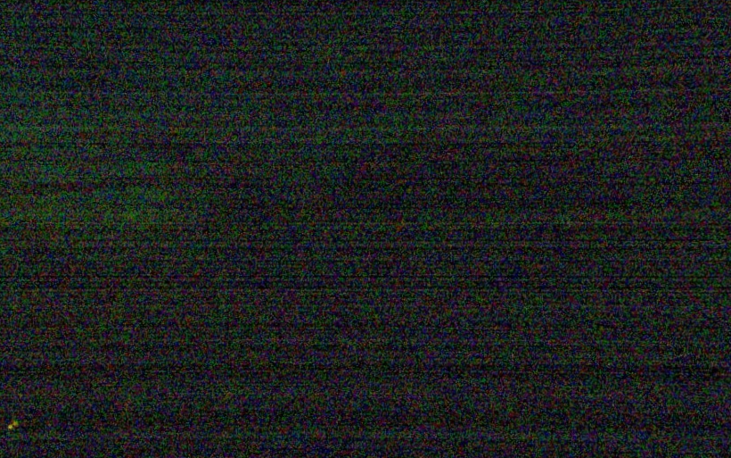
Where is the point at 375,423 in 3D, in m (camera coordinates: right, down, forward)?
(0.09, 1.82, 8.51)

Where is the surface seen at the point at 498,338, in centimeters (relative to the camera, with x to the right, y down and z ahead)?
(180, 145, 1219)

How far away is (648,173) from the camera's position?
12.5 metres

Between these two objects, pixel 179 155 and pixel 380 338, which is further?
pixel 179 155

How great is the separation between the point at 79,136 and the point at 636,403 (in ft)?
38.5

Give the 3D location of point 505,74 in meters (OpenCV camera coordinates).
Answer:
(2.04, -2.18, 13.25)

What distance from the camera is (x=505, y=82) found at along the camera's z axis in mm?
13255

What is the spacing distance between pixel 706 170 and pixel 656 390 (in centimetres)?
311

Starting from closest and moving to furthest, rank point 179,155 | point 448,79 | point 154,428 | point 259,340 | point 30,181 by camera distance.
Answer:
1. point 154,428
2. point 448,79
3. point 259,340
4. point 179,155
5. point 30,181

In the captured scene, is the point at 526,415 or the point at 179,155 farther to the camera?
the point at 179,155

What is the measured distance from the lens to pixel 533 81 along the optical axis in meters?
13.2

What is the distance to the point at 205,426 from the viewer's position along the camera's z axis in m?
8.20

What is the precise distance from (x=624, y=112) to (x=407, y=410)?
554cm

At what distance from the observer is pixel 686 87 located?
40.5 feet

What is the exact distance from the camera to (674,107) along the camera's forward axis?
1240 centimetres

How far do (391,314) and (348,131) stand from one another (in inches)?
129

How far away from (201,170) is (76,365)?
414 centimetres

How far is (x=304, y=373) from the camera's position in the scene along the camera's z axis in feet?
41.6

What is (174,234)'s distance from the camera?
1587 centimetres

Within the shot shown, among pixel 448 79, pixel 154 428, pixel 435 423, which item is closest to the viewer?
pixel 154 428

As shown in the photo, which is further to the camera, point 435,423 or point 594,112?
point 594,112

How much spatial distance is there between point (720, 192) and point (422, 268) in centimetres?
2556

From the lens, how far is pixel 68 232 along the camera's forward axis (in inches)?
671
